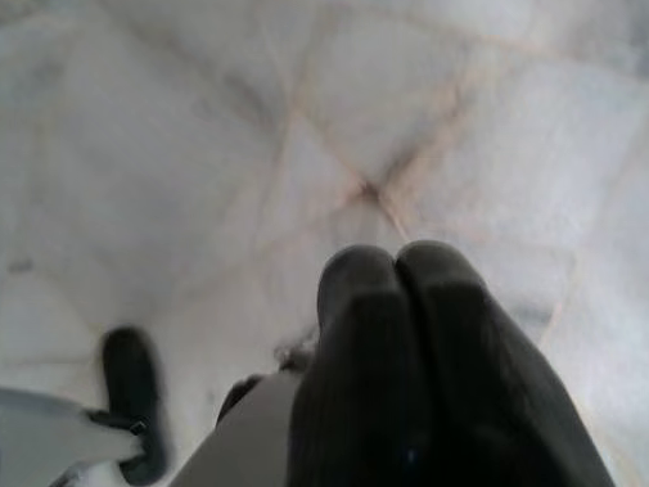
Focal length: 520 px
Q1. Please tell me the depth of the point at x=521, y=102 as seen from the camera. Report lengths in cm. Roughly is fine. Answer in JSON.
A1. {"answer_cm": 62}

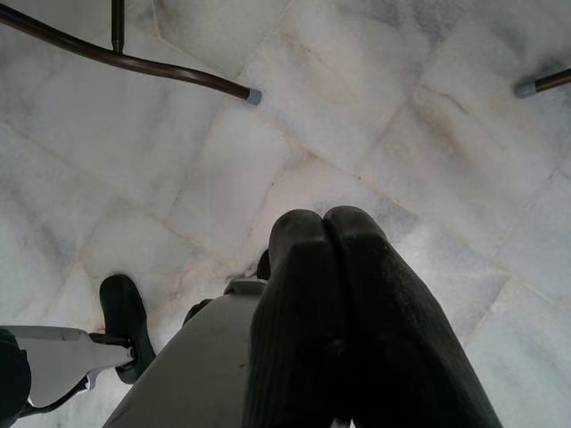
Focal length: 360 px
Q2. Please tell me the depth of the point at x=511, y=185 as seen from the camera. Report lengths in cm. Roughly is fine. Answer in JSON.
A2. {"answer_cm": 62}

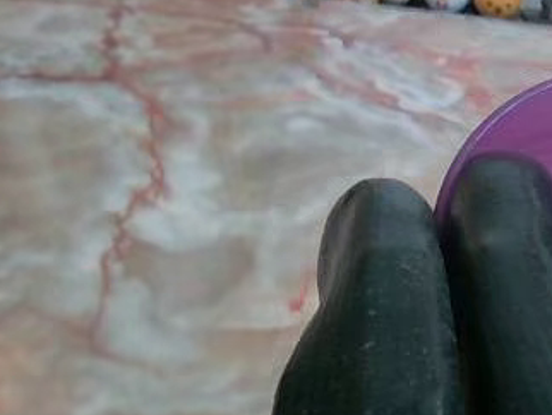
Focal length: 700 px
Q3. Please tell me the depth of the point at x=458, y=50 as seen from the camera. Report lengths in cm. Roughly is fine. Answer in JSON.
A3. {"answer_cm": 70}

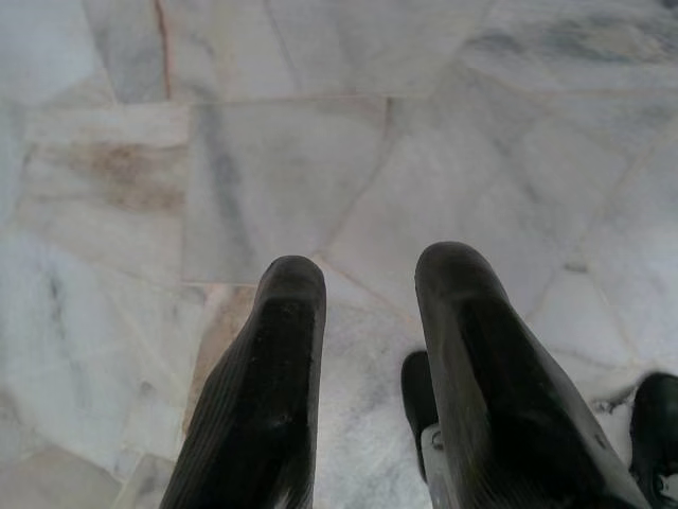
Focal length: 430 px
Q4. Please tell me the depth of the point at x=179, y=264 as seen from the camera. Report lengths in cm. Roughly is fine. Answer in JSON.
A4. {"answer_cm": 73}

